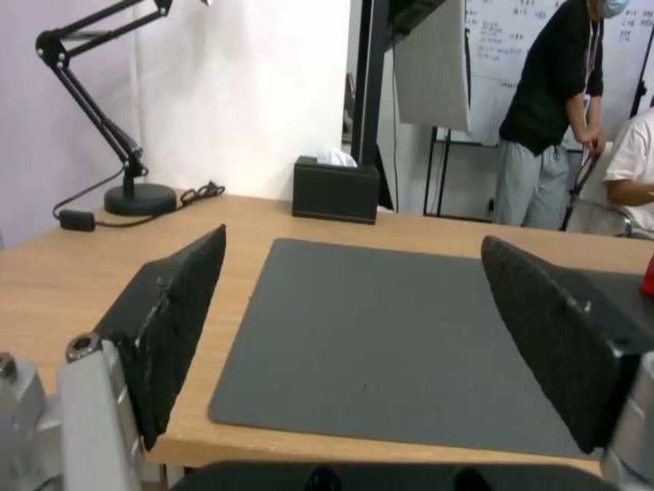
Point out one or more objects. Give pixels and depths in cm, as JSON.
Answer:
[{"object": "whiteboard", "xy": [501, 47], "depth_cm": 260.8}]

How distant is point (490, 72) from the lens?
8.718 ft

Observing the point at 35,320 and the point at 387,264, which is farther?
the point at 387,264

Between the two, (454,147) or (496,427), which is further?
(454,147)

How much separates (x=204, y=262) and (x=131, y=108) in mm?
883

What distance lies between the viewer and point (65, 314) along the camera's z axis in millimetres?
395

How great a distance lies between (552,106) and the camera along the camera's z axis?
194.7cm

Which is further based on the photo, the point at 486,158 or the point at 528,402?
the point at 486,158

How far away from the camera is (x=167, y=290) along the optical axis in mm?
89

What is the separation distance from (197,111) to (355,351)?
2.265ft

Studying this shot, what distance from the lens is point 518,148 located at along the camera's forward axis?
201.8 cm

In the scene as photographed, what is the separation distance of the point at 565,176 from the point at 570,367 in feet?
8.209

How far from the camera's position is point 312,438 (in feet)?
0.942

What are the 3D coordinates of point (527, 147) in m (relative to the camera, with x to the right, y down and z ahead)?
(1.226, -0.451, 2.013)

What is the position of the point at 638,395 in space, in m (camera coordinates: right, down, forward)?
(0.065, 0.024, 0.069)

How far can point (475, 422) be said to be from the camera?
0.309 m

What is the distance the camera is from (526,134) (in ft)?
6.530

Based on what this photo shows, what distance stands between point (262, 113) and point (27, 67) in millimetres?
570
